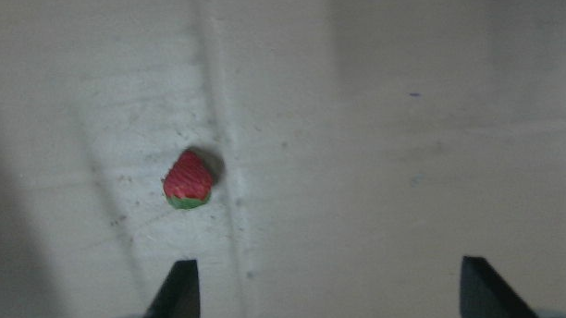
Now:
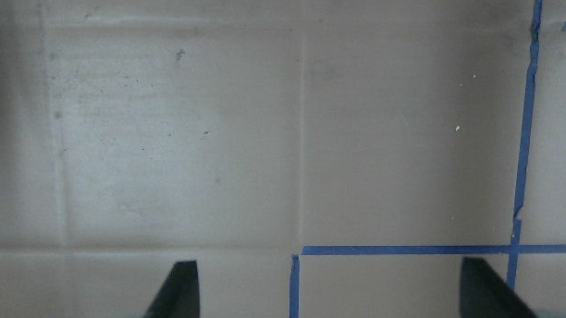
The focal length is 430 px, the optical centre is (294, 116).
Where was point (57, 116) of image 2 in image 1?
[253, 274]
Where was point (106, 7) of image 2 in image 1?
[313, 129]
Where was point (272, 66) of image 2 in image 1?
[546, 179]
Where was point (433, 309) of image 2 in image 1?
out of view
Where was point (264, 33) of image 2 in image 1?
[536, 138]
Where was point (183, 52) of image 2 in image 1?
[422, 175]
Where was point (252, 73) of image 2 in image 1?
[517, 192]
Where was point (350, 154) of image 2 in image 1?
out of view
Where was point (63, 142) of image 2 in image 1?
[262, 304]
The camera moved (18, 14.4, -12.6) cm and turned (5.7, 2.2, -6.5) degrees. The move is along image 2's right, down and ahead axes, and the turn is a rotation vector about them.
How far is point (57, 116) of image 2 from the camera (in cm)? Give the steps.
Match in image 1: (253, 274)
Lens distortion: small
Without the rotation = (253, 274) rotated by (-5.7, -2.2, 6.5) degrees = (213, 318)
Parallax in y = 318 - 116 = 202 px
Pixels from centre = 318 - 116 = 202 px
Depth = (focal length × move down - pixels from centre × move ahead) / parallax = (430 × 14.4 - 202 × (-12.6)) / 202 = (6192 - (-2545.2)) / 202 = 8737.2 / 202 = 43.3 cm
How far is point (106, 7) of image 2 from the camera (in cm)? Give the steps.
Match in image 1: (313, 129)
Lens distortion: small
Without the rotation = (313, 129) rotated by (-5.7, -2.2, 6.5) degrees = (293, 173)
Parallax in x = 293 - 106 = 187 px
Pixels from centre = 293 - 294 = -1 px
Depth = (focal length × move right - pixels from centre × move ahead) / parallax = (430 × 18 - (-1) × (-12.6)) / 187 = (7740 - 12.6) / 187 = 7727.4 / 187 = 41.3 cm
